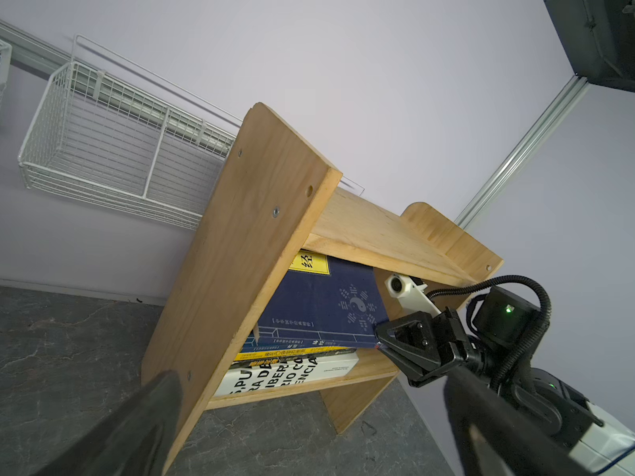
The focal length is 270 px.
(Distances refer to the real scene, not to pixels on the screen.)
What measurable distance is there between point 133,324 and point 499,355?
2.088 feet

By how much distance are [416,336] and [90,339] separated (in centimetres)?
54.7

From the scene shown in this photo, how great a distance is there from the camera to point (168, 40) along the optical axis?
0.377m

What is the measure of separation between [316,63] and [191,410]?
521mm

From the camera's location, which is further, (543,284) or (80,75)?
(543,284)

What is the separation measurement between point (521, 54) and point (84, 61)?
2.897 feet

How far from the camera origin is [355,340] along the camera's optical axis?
307mm

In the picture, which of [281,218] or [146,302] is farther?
[146,302]

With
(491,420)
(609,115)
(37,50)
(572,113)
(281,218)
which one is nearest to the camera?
(491,420)

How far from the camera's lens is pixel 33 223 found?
44.9cm

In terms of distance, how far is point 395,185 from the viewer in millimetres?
716

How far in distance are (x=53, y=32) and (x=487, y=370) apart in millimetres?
693

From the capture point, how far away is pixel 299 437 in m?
0.546

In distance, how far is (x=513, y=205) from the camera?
2.705 feet

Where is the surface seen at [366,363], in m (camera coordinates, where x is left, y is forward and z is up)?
(-0.088, 0.492, -0.212)

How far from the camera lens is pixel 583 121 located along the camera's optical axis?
0.745 m

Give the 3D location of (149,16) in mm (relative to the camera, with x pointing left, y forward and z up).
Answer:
(232, 356, 285)

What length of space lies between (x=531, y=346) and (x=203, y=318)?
1.319ft

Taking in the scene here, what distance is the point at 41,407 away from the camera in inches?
14.41

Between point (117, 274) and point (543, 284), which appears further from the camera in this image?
point (543, 284)

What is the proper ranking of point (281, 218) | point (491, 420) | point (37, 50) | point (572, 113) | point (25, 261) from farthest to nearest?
1. point (572, 113)
2. point (25, 261)
3. point (37, 50)
4. point (281, 218)
5. point (491, 420)

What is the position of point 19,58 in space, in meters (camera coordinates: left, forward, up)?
(0.380, 0.323, 0.213)

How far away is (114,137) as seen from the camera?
42.3 centimetres
